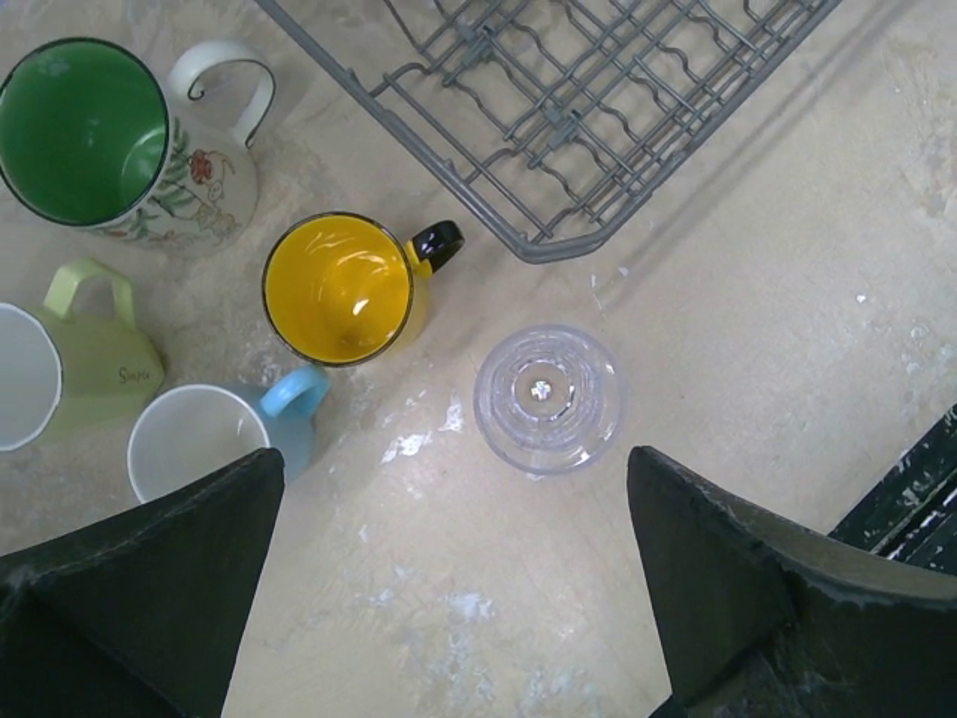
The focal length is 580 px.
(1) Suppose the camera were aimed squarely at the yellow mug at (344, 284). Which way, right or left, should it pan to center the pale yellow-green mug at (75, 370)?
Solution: left
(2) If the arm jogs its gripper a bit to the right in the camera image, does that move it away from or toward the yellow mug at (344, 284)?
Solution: away from
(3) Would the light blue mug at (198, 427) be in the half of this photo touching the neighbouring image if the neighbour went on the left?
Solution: yes
